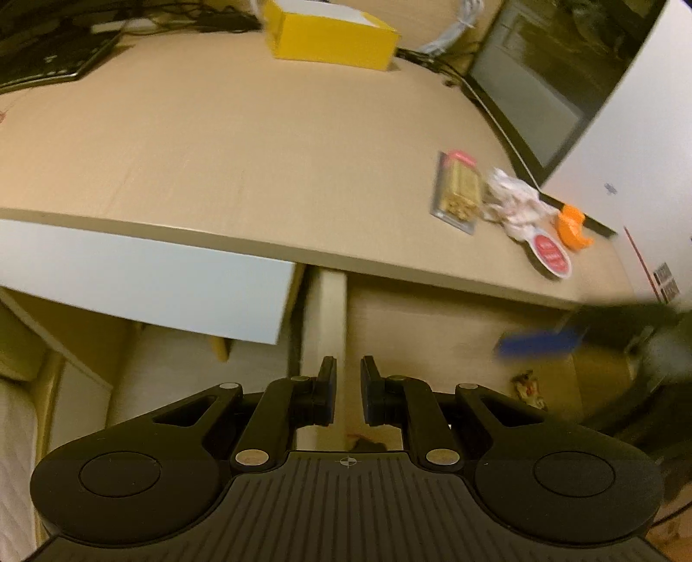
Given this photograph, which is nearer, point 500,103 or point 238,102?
point 238,102

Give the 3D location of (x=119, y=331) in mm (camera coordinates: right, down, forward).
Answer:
(-688, 129, 796)

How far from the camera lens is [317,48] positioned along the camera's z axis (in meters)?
0.393

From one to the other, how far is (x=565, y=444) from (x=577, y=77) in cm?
42.1

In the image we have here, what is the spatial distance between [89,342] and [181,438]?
0.840m

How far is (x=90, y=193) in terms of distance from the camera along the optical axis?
0.607 feet

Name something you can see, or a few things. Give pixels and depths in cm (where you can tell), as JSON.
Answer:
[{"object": "snack pack", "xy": [458, 189], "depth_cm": 27.2}, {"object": "yellow box", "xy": [329, 35], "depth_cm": 37.6}, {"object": "dark monitor", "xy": [528, 94], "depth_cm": 35.8}, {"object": "small figurine", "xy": [528, 387], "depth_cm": 34.1}, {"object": "keyboard", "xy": [48, 56]}, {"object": "open wooden drawer", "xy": [432, 329], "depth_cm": 36.0}]

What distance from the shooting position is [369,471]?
5.7cm

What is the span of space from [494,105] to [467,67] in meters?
0.191

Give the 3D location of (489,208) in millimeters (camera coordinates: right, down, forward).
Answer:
(133, -76, 282)

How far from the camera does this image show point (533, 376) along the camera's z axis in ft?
1.163

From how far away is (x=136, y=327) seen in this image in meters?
0.900

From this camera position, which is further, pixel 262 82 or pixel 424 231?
pixel 262 82

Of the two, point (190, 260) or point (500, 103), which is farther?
point (500, 103)

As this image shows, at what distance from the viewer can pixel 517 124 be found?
38.6 centimetres

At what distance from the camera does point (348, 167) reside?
0.898 ft

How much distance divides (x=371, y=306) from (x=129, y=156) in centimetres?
28.3

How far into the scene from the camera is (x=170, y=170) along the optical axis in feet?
0.713
